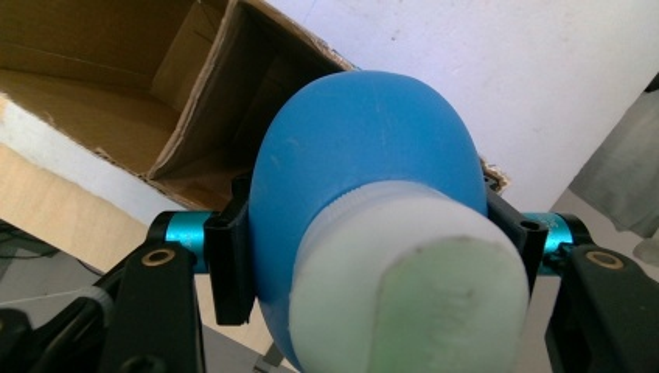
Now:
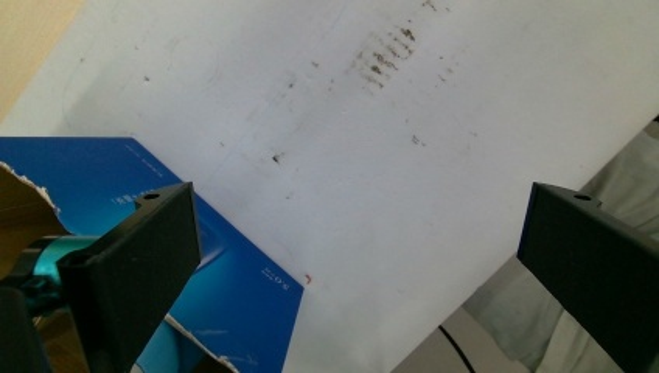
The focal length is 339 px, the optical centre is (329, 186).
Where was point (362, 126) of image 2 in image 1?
out of view
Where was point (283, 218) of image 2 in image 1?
[391, 65]
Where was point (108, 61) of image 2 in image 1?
out of view
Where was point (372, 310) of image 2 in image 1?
[506, 159]
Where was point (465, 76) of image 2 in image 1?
out of view
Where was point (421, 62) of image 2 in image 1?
out of view
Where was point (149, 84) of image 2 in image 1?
out of view
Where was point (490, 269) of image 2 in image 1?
[642, 82]
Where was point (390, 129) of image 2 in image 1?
out of view
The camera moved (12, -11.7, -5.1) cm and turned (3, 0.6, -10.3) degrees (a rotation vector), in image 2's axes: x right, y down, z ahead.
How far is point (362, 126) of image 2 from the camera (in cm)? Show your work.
In image 1: out of view, so can't triangulate
Depth by eye ≈ 34.5 cm
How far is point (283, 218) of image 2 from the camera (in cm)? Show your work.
In image 1: (391, 65)
Lens distortion: small
Without the rotation = (391, 65) rotated by (-3, -0.6, 10.3) degrees = (405, 97)
Disparity in x = 405 - 283 = 122 px
Pixels from centre = 405 - 329 = 76 px
Depth = (focal length · move right - pixels from centre · move ahead) / disparity = (339 · 12 - 76 · (-5.1)) / 122 = (4068 - (-387.6)) / 122 = 4455.6 / 122 = 36.5 cm
